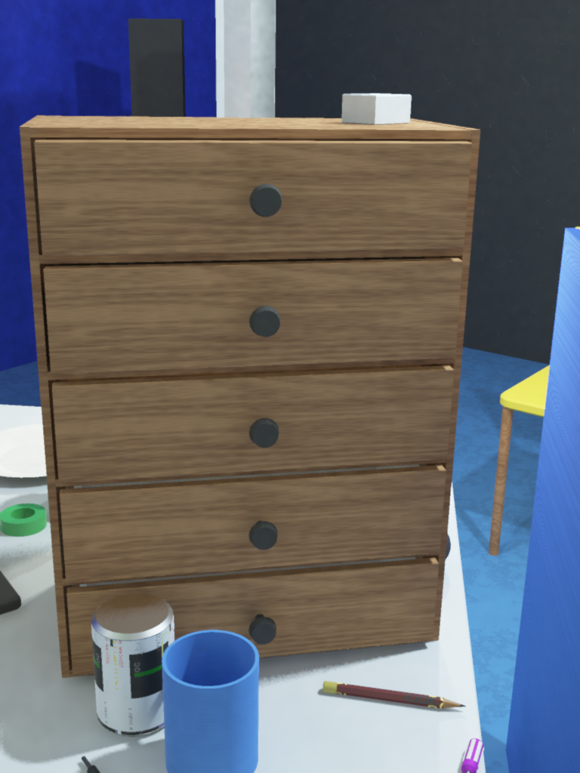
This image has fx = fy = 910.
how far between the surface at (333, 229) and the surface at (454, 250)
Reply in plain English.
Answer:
12.1 centimetres or so.
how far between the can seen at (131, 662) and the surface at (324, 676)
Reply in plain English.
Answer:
21.7 centimetres or so.
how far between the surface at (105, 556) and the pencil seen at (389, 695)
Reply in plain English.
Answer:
30.5 centimetres or so.
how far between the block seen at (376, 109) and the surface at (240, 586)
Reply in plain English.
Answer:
48.2 centimetres or so.
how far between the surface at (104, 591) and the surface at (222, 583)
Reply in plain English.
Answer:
11.4 centimetres or so.
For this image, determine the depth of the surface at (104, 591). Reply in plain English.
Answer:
87.9 centimetres or so.
